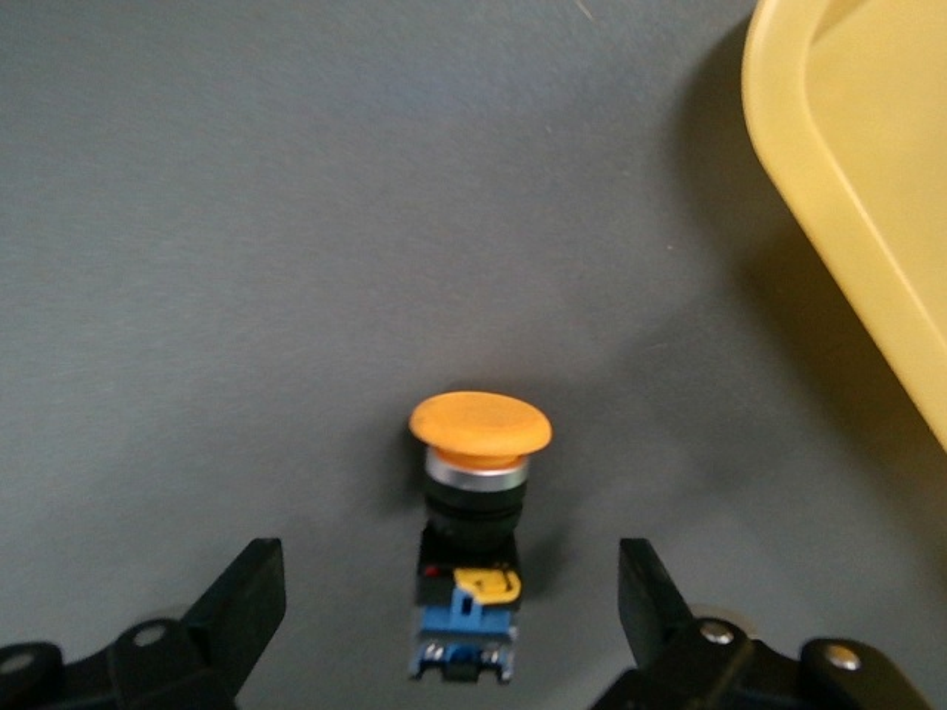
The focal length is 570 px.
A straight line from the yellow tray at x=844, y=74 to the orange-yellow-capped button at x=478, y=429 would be 6 in long.
